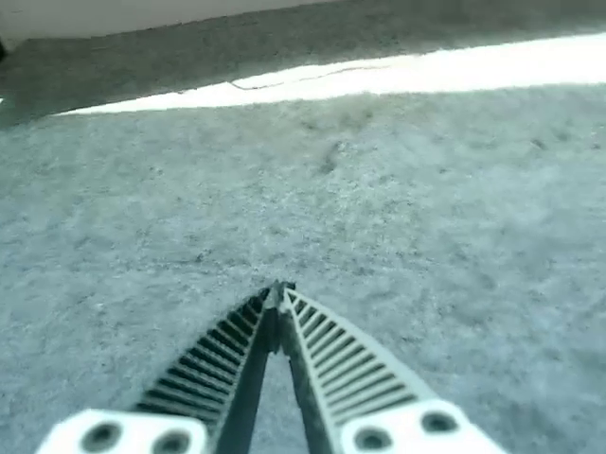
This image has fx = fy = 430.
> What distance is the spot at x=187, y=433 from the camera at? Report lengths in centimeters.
About 7.1 centimeters
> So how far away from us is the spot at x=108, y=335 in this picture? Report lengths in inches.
About 9.0 inches
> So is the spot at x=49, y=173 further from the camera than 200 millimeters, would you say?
Yep
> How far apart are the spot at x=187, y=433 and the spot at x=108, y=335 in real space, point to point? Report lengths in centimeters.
About 17.9 centimeters
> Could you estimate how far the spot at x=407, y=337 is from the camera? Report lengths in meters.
About 0.189 meters
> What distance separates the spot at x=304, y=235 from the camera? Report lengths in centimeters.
About 23.7 centimeters
